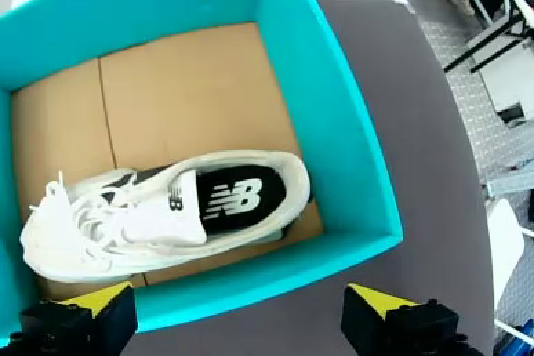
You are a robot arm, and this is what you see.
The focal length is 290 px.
Question: To crop this photo so the insole at (238, 195) is cut out but the shoe at (124, 222) stays in, which side should be trimmed: left or right?
A. left B. right
Answer: B

Question: If a gripper meant to grasp the leftmost of the insole at (238, 195) or the shoe at (124, 222) in the image slipped onto the other one, which did it end up grasping?
A. the shoe B. the insole
Answer: B

